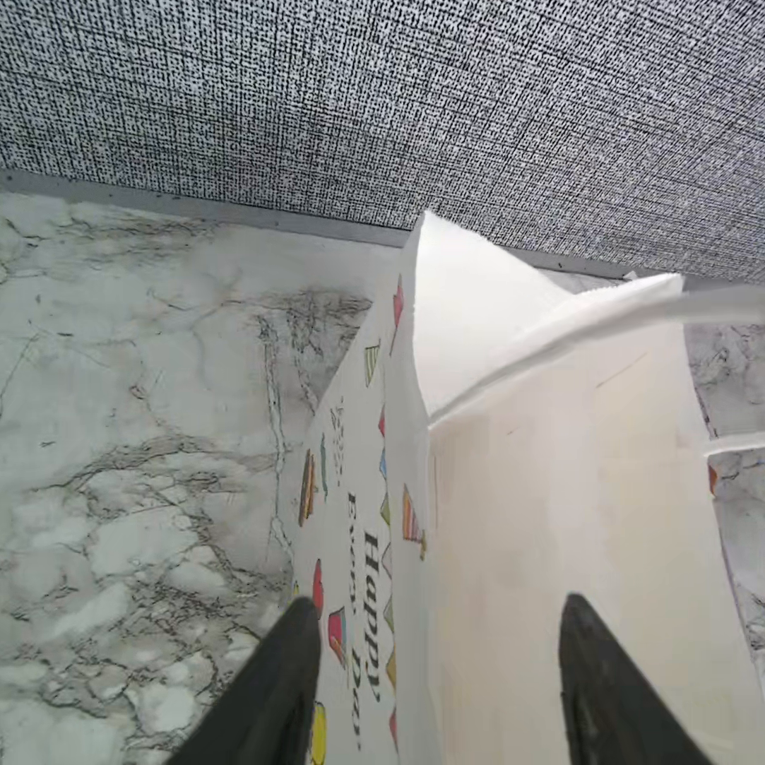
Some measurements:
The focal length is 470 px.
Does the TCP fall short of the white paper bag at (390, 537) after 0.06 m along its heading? Nope
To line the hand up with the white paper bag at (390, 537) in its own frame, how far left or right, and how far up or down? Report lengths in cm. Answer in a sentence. Aligning the claw with the white paper bag at (390, 537) in the tool frame takes 1.3 cm to the left and 2.2 cm down.
